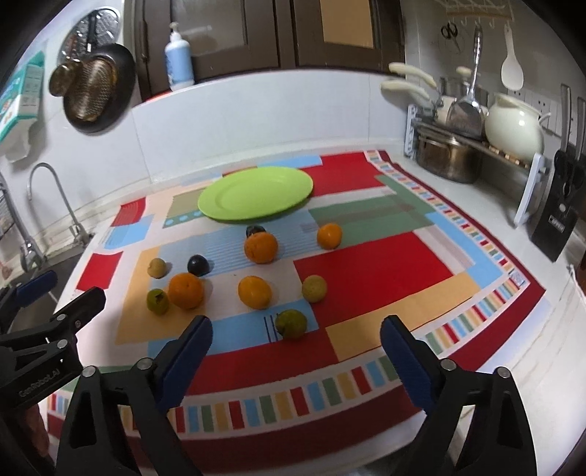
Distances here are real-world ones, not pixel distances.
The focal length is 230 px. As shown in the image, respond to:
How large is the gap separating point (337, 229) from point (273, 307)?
0.124m

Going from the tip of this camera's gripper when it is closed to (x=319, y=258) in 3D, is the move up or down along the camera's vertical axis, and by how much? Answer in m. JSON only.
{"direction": "up", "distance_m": 0.029}

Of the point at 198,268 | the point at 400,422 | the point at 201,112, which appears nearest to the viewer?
the point at 400,422

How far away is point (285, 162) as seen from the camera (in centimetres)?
50.7

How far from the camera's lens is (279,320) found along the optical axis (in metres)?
0.189

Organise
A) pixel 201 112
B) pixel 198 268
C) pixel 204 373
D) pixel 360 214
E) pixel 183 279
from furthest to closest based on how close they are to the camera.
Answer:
pixel 201 112 → pixel 360 214 → pixel 198 268 → pixel 183 279 → pixel 204 373

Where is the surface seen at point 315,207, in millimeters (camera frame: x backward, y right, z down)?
(-366, 31, -73)

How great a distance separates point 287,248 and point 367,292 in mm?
119

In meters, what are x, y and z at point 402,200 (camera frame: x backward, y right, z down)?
(-0.375, 0.195, -0.095)

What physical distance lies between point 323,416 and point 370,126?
2.055 ft

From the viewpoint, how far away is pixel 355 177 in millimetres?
455

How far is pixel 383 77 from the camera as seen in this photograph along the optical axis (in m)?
0.427

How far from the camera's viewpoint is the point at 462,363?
0.492ft

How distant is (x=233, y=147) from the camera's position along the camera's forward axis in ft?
1.551

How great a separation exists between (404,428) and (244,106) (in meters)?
0.584

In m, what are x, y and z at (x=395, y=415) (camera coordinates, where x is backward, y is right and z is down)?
(-0.130, 0.077, 0.127)

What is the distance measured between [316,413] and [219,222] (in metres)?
0.310

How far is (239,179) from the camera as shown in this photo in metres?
0.456

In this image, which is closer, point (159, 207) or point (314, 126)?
point (159, 207)

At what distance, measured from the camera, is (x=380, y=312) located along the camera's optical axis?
0.682 ft

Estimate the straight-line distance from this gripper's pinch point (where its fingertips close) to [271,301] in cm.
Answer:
10.5

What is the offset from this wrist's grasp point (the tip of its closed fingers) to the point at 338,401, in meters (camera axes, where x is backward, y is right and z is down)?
(-0.018, 0.032, 0.081)

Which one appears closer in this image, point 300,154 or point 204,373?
point 204,373

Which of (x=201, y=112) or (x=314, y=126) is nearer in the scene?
(x=201, y=112)

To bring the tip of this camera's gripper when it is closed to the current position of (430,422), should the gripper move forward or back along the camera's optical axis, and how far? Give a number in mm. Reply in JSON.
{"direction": "back", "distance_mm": 89}

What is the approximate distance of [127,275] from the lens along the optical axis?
0.890ft
